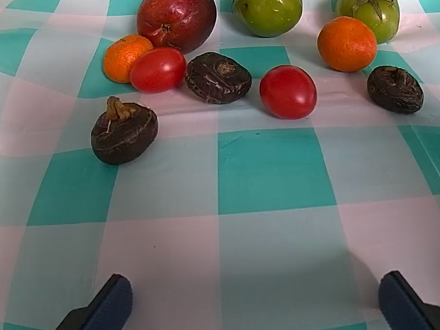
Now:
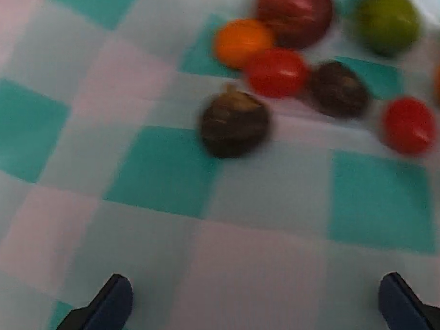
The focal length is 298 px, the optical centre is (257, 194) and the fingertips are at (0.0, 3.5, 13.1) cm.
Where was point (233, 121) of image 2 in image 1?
[118, 129]
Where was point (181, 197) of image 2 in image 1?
[89, 207]
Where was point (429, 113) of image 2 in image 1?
[308, 77]
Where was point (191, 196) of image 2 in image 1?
[97, 205]
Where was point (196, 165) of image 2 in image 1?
[98, 177]
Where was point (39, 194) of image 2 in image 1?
out of view
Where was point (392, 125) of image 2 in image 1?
[269, 96]
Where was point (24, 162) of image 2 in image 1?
out of view
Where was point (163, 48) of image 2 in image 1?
[61, 80]
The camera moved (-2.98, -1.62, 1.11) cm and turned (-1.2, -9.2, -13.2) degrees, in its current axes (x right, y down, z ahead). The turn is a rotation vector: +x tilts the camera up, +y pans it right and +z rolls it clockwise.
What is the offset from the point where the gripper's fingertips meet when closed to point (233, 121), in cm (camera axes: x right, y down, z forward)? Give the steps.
In image 1: (118, 129)
Lens distortion: too large to triangulate
Depth by eye ≈ 15.3 cm
Right of the camera = (x − centre x) × depth / focal length = (233 − 257) × 15.3 / 298 = -1.2 cm
Down from the camera = (y − centre y) × depth / focal length = (121 − 194) × 15.3 / 298 = -3.7 cm
Offset = (right, down, depth) − fingertips = (-1.2, -3.7, 15.3) − (0.0, 3.5, 13.1) = (-1.2, -7.2, 2.2) cm
Is that point where the fingertips would close? no
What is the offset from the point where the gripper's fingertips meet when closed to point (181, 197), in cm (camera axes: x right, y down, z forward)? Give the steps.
In image 1: (89, 207)
Lens distortion: too large to triangulate
Depth by eye ≈ 14.9 cm
Right of the camera = (x − centre x) × depth / focal length = (181 − 257) × 14.9 / 298 = -3.8 cm
Down from the camera = (y − centre y) × depth / focal length = (197 − 194) × 14.9 / 298 = 0.2 cm
Offset = (right, down, depth) − fingertips = (-3.8, 0.2, 14.9) − (0.0, 3.5, 13.1) = (-3.8, -3.3, 1.8) cm
Is that point where the fingertips would close? no
